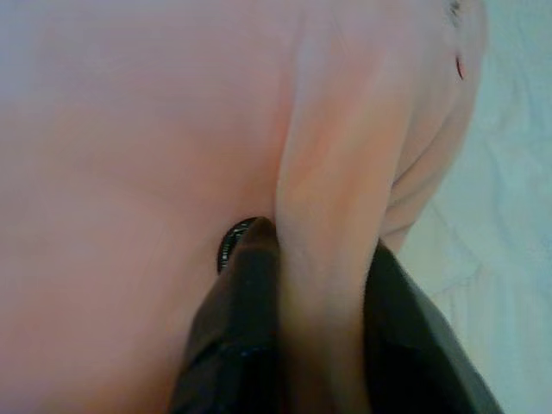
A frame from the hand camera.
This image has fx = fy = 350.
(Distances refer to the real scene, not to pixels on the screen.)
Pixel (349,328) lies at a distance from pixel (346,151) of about four centimetres.
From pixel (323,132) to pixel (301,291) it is four centimetres.
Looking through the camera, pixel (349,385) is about six centimetres away.
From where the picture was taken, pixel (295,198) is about eight centimetres away.
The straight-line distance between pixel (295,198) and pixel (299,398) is four centimetres.
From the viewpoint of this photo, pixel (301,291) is seven centimetres away.
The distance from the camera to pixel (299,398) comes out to six centimetres.
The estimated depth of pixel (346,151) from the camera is eight centimetres.
